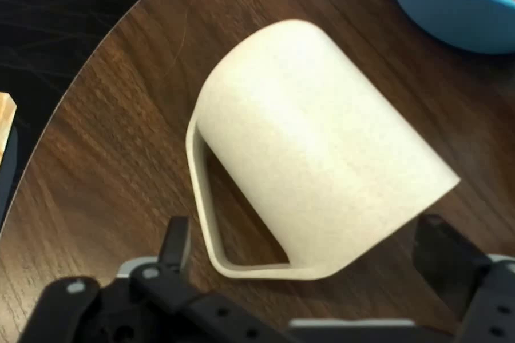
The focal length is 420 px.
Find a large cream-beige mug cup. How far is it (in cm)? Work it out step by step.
Pixel: (315, 146)
Endpoints: (205, 80), (365, 253)
Span in pixels = √((365 − 205)² + (253 − 80)²) = 236 px
True span ≈ 9.6 cm
Depth = focal length × true span ÷ span in pixels = 420 × 9.6 ÷ 236 = 17.1 cm
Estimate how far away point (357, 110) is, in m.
0.157
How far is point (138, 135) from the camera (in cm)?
23.7
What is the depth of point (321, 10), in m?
0.283
